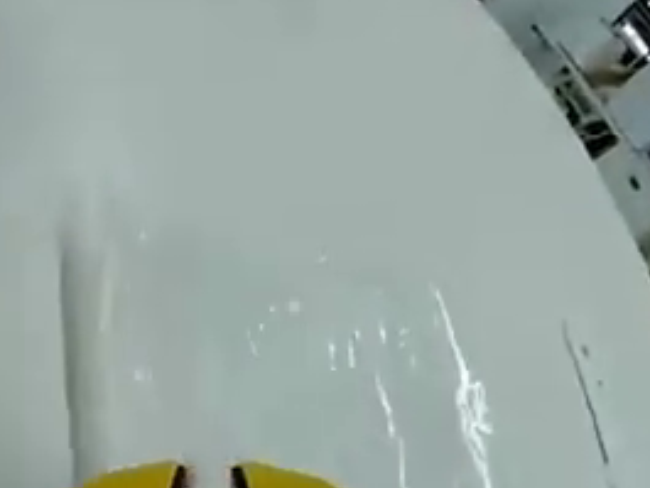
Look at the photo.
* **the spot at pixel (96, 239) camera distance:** 0.174 m
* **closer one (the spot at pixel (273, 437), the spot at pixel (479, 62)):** the spot at pixel (273, 437)
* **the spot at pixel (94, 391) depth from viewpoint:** 0.146 m
